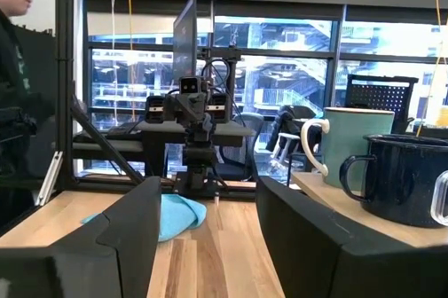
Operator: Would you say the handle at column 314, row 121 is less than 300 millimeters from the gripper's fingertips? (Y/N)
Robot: N.
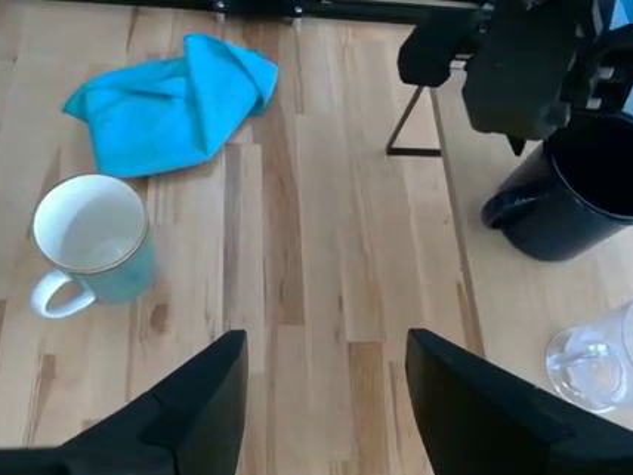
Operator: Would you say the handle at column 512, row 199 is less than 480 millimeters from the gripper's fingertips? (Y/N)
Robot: Y.
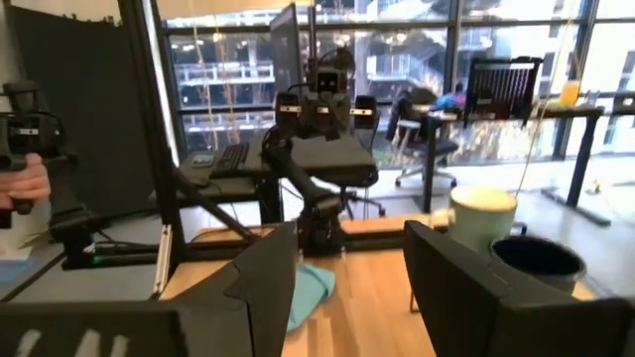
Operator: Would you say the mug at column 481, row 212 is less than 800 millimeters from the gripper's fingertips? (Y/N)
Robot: Y.
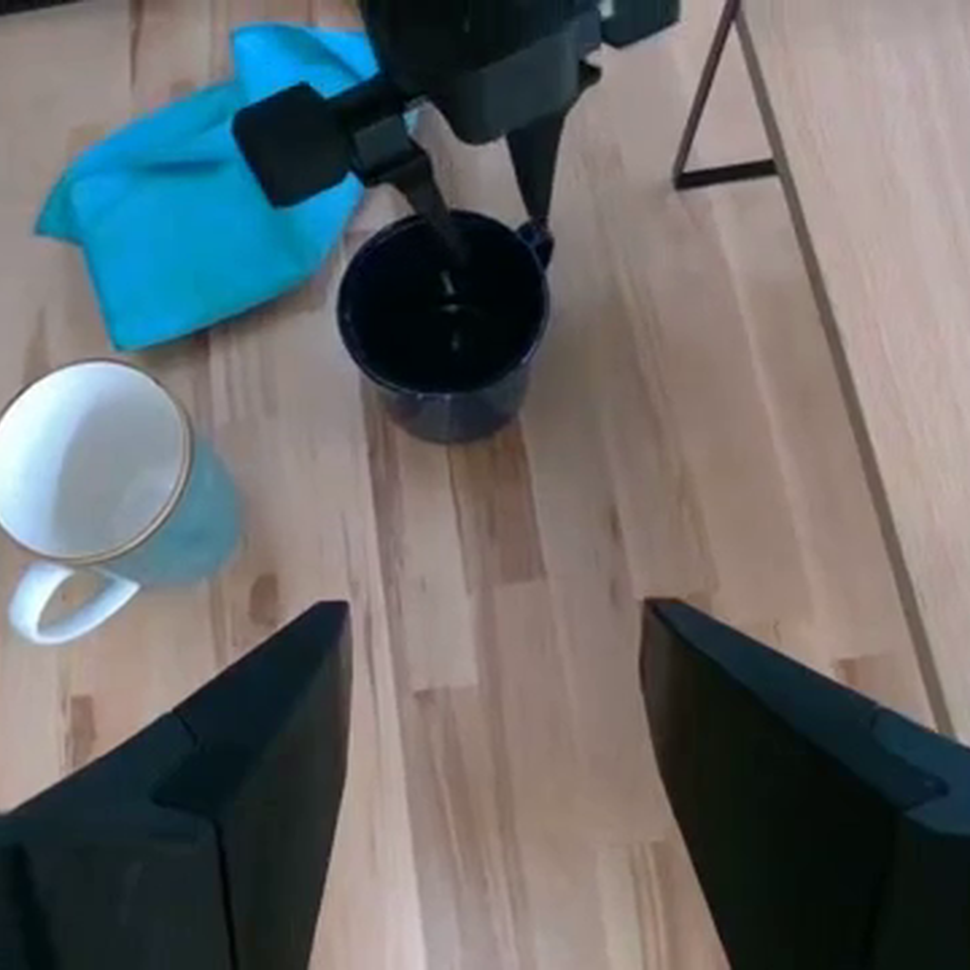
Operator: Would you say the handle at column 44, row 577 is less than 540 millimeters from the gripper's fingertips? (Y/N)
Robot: Y.
